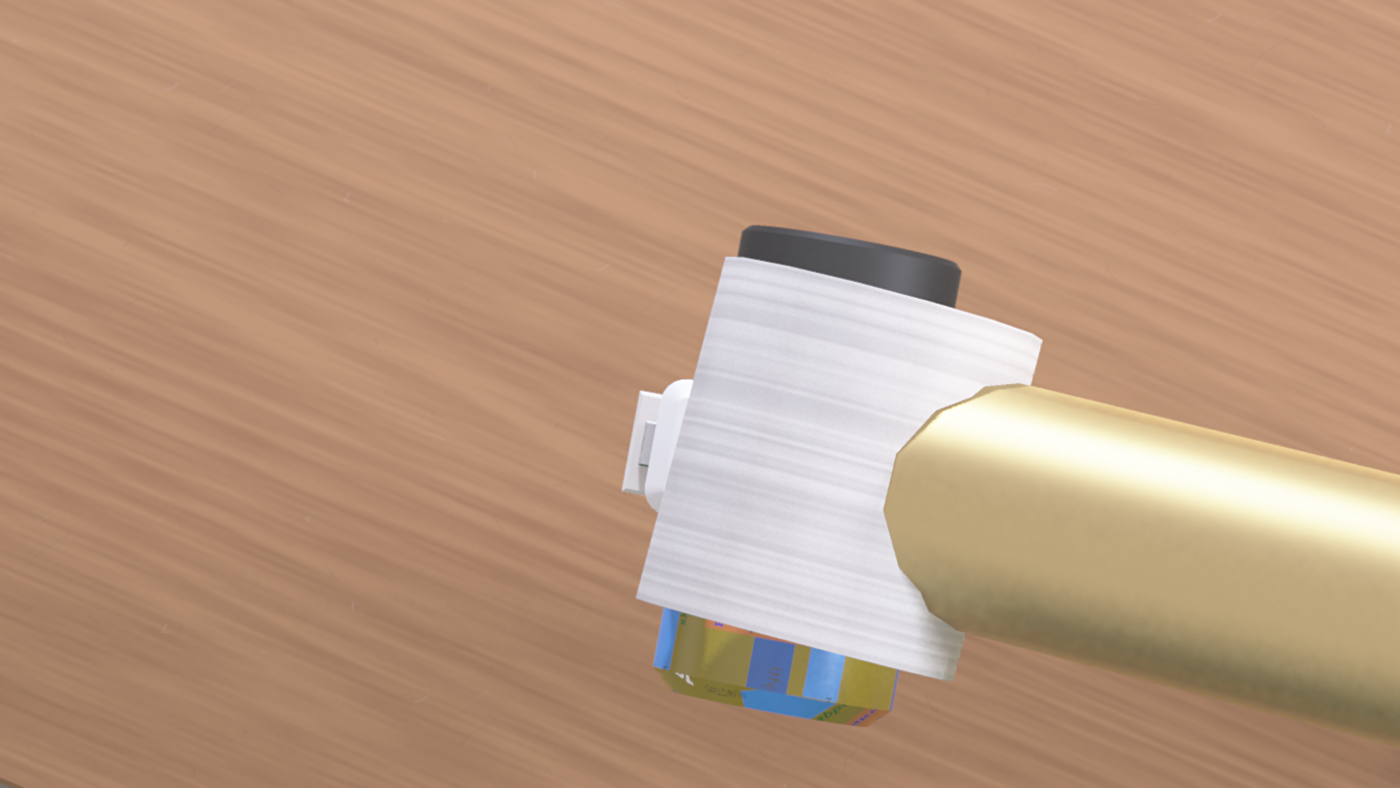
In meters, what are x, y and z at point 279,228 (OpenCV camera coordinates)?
(-0.145, -0.057, 1.800)

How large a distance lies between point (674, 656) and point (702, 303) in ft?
1.011

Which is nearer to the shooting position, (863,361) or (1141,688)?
(863,361)

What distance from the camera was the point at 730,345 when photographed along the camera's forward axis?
1279 mm

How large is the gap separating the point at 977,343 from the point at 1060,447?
36 mm

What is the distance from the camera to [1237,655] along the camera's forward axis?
4.027 ft

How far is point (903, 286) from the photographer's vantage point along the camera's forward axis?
59.24 inches

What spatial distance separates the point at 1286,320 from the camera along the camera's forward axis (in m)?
1.800

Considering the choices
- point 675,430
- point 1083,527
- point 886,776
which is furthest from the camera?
point 886,776

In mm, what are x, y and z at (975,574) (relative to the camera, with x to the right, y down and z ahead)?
(66, 43, 1254)

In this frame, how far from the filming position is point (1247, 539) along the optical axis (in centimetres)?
122.4

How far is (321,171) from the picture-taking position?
1800 mm

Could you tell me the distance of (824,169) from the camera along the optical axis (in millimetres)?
1801

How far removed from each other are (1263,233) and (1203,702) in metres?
0.163

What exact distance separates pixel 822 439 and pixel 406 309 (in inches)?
21.90

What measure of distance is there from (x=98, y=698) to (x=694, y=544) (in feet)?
1.854

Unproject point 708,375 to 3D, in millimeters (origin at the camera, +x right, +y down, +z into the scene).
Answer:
(2, -5, 1285)

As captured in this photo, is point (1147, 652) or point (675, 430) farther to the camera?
point (675, 430)

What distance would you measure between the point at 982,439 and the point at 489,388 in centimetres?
56.0

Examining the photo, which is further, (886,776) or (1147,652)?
(886,776)

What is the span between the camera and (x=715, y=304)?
1298 millimetres

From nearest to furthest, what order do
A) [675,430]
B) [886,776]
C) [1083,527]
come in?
[1083,527]
[675,430]
[886,776]

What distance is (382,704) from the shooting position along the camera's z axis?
1796 mm
